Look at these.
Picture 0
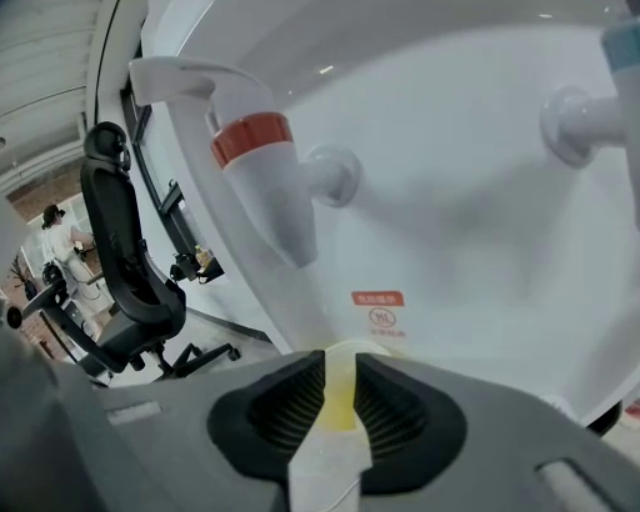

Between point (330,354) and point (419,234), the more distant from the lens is point (330,354).
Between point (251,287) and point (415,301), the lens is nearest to point (415,301).
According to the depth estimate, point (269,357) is 87 cm from the camera.
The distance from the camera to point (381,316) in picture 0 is 12 cm.
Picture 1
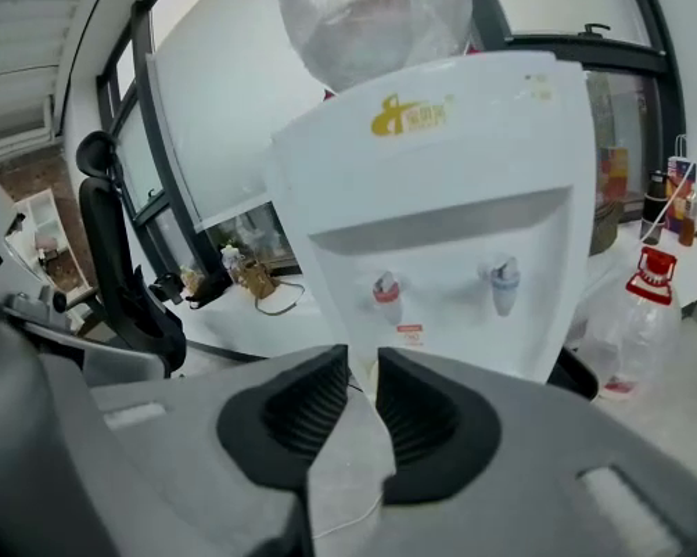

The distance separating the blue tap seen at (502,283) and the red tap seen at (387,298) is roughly 10 cm.
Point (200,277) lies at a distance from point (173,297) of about 23 cm.
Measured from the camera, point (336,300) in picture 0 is 13 cm away.
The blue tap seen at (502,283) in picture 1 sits 15 cm from the camera.
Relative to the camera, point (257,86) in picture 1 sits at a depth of 63 cm.
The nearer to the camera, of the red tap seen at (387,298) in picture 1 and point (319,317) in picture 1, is the red tap seen at (387,298) in picture 1.
